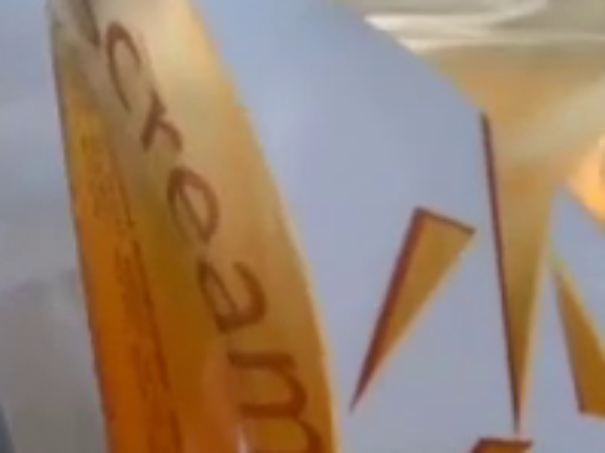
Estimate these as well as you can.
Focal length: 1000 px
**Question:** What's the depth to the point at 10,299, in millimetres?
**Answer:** Depth: 224 mm.

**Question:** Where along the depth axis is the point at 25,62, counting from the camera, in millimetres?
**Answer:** About 214 mm from the camera.

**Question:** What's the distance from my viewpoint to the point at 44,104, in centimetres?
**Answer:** Depth: 21.8 cm.

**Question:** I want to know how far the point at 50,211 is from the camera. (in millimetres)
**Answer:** 225 mm.

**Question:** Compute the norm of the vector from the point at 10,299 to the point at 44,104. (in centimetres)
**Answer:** About 4.4 cm apart.

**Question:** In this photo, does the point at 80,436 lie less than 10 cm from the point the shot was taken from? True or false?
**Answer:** false

